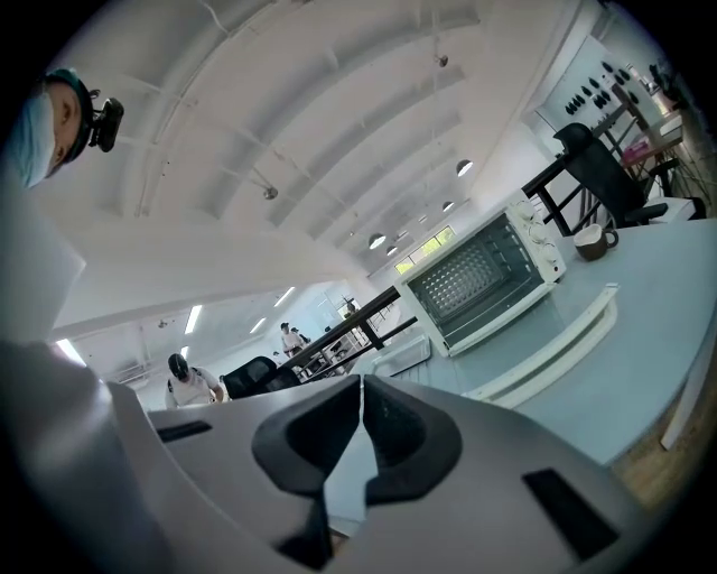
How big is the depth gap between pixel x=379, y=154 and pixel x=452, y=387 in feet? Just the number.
9.5
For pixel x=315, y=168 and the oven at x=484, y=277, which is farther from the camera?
pixel x=315, y=168
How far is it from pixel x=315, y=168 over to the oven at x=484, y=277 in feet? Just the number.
11.9
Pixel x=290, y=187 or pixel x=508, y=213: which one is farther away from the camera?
pixel x=290, y=187
